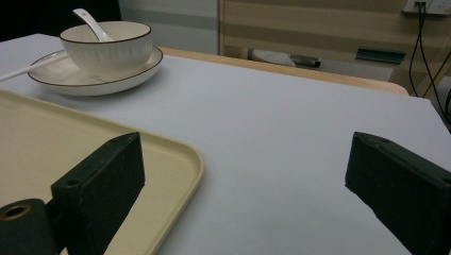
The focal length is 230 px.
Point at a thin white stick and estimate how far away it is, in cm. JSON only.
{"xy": [59, 55], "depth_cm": 35.3}
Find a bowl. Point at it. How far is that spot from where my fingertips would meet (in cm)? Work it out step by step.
Where the fingertips would meet: at (243, 140), depth ≈ 11.2 cm
Bowl: at (110, 58), depth ≈ 28.9 cm
Forward = object depth - fingertip depth = 28.9 - 11.2 = 17.7 cm
Right of the fingertips ≈ -15.3 cm
Down from the fingertips ≈ -9.2 cm
Straight-line distance = √(forward² + right² + down²) = √(17.7² + (-15.3)² + (-9.2)²) = 25.1 cm
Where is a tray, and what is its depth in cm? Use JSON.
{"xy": [50, 135], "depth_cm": 23.9}
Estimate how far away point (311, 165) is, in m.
0.216
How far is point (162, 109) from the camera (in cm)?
28.7
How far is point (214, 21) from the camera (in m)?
1.415
